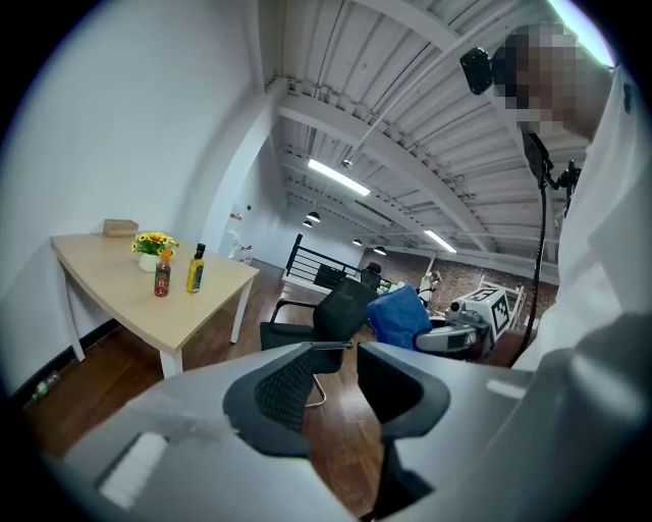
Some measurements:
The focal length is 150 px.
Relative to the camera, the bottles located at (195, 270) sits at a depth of 48 cm.
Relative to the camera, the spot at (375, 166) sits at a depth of 260 cm.
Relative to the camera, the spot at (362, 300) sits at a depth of 102 cm.
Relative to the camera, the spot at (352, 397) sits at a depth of 115 cm.
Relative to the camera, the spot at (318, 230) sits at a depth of 502 cm.
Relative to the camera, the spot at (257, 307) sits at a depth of 205 cm.
